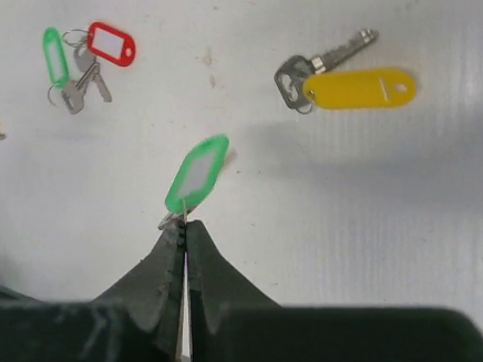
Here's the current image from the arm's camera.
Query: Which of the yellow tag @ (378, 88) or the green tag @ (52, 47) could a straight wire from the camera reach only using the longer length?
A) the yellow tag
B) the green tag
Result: B
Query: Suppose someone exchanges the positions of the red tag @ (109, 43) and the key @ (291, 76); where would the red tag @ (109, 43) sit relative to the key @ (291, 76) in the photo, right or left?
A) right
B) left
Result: A
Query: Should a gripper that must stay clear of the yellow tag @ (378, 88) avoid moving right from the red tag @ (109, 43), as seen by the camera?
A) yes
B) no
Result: A
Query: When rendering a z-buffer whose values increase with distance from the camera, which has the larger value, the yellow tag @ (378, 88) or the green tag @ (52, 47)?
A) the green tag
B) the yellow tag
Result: A
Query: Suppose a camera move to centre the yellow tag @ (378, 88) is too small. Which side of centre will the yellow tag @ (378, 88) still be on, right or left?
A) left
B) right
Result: B
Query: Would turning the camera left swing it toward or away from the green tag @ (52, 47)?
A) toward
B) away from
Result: A
